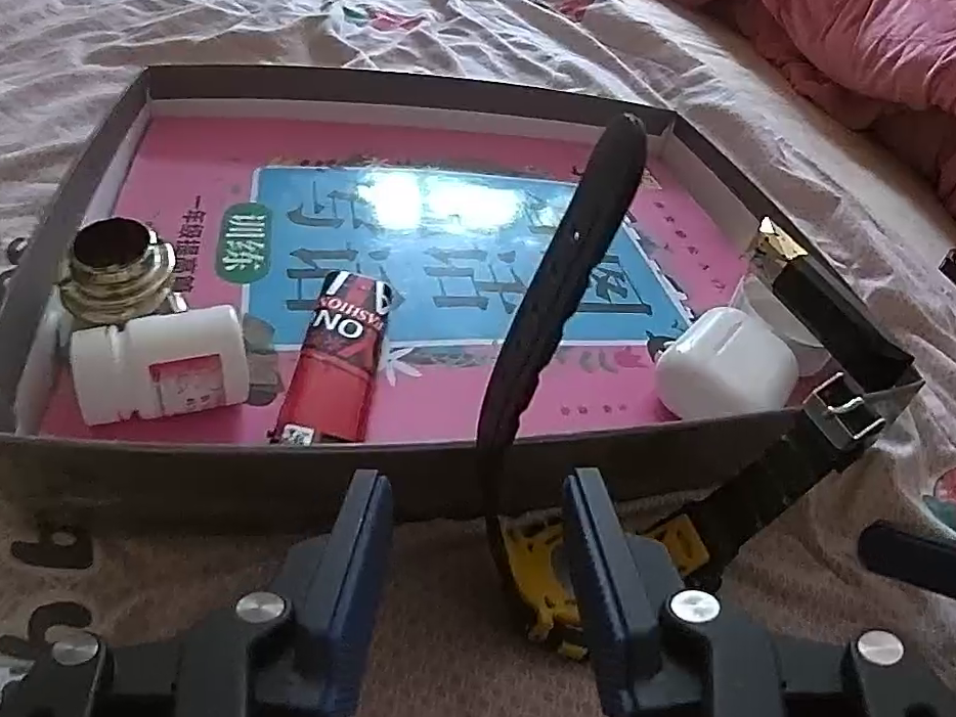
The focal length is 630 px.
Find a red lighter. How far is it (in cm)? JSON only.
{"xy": [338, 363], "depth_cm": 17.2}
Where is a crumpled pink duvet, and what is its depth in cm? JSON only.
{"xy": [947, 20], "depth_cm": 46.4}
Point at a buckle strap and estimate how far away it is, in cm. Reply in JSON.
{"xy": [844, 409], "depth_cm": 14.1}
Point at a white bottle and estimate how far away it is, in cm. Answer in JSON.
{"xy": [159, 373], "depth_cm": 14.2}
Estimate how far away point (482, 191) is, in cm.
28.1
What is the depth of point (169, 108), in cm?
27.2
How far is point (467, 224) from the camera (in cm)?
25.7
